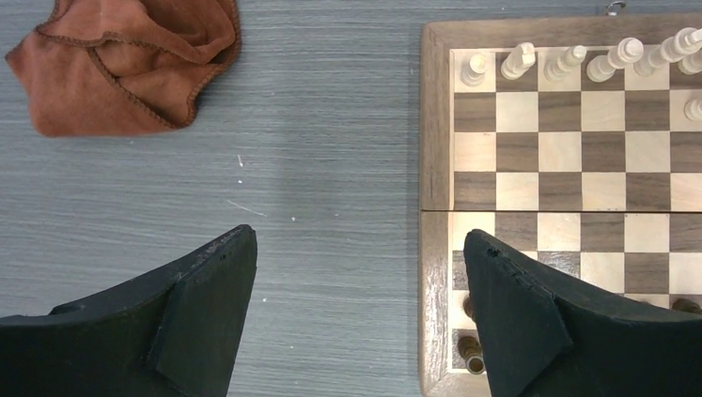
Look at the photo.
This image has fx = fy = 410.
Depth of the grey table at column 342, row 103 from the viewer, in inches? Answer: 13 inches, roughly.
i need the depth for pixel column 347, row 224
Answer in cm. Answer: Roughly 34 centimetres.
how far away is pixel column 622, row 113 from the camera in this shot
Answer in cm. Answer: Close to 28 centimetres.
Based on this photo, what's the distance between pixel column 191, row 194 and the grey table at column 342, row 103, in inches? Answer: About 6 inches apart.
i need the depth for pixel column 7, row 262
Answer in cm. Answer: Roughly 38 centimetres from the viewpoint.
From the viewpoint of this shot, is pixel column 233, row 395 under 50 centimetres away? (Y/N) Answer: Y
